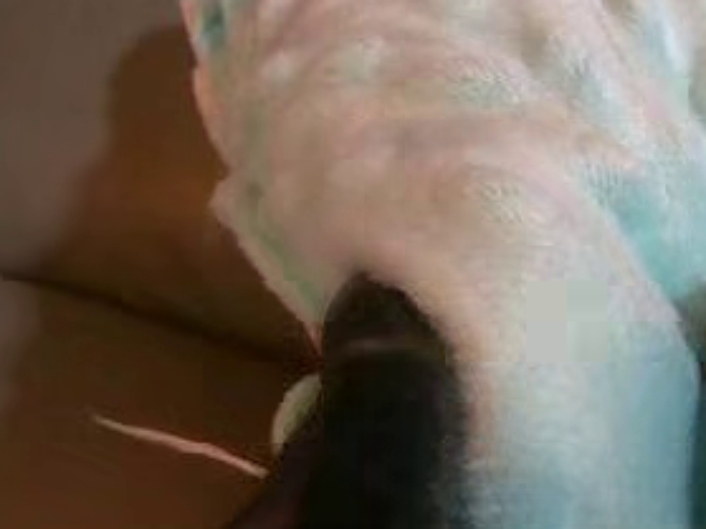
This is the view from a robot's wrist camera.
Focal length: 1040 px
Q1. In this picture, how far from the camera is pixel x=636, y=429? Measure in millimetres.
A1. 80 millimetres

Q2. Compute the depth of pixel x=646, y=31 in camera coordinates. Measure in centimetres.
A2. 13.7 centimetres

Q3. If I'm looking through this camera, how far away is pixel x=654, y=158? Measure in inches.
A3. 4.6 inches

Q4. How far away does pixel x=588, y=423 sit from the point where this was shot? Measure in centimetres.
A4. 7.7 centimetres

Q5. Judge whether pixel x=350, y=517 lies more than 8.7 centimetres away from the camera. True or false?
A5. False

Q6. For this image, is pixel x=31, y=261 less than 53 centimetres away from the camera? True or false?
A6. True

